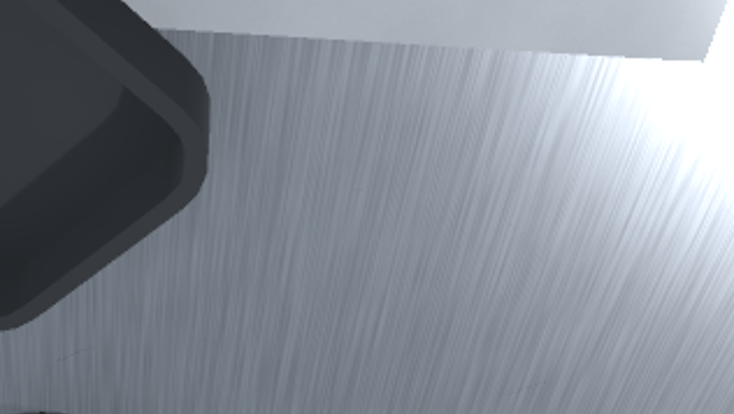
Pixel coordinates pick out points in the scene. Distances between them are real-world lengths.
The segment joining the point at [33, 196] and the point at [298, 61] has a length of 11.1 centimeters.
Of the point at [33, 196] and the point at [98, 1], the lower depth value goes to the point at [98, 1].
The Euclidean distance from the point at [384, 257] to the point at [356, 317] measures 3.4 centimeters.
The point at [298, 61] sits 40.4 centimeters from the camera.
